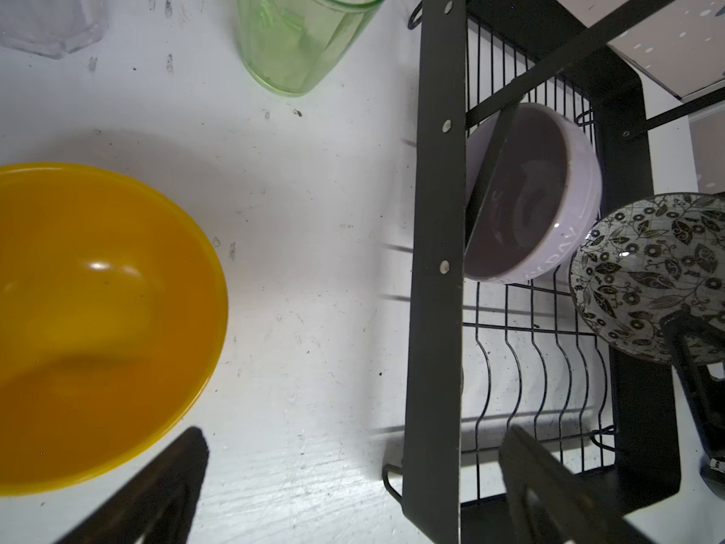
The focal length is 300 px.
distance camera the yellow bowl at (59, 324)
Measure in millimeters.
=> 144 mm
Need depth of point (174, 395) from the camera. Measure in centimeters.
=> 13.1 cm
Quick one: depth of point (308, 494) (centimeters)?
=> 20.2 cm
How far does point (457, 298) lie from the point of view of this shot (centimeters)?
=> 18.5 cm
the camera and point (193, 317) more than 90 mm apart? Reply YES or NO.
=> YES
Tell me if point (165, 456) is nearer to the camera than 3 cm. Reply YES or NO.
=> NO
